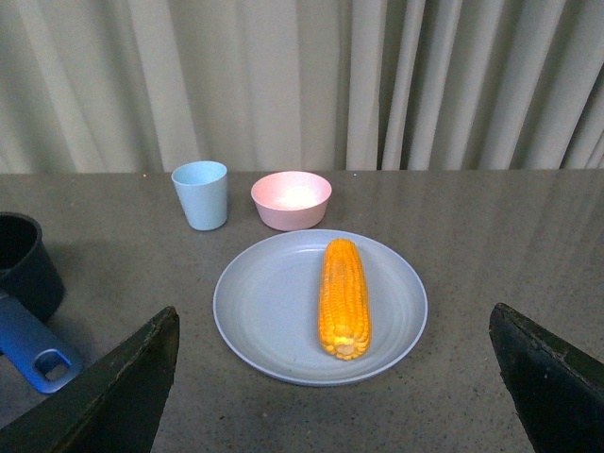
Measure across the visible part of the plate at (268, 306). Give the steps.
Real span ≈ 21.8 cm
Opposite edges: (212, 308), (428, 308)
Span in the image = 428 - 212 = 216 px
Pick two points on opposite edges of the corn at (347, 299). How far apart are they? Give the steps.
Real span ≈ 4.9 cm
Opposite edges: (319, 299), (368, 299)
Span in the image = 368 - 319 = 49 px
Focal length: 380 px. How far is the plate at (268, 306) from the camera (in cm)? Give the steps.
Distance = focal length * real span / span in the image = 380 * 21.8 / 216 = 38.4 cm
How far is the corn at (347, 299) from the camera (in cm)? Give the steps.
Distance = focal length * real span / span in the image = 380 * 4.9 / 49 = 38.0 cm
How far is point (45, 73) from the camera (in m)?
0.609
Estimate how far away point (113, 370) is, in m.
0.073
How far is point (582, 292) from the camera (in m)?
0.438
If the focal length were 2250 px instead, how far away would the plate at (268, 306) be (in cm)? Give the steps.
Distance = focal length * real span / span in the image = 2250 * 21.8 / 216 = 227.1 cm
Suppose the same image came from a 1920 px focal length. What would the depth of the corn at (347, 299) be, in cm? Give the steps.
Distance = focal length * real span / span in the image = 1920 * 4.9 / 49 = 192.0 cm
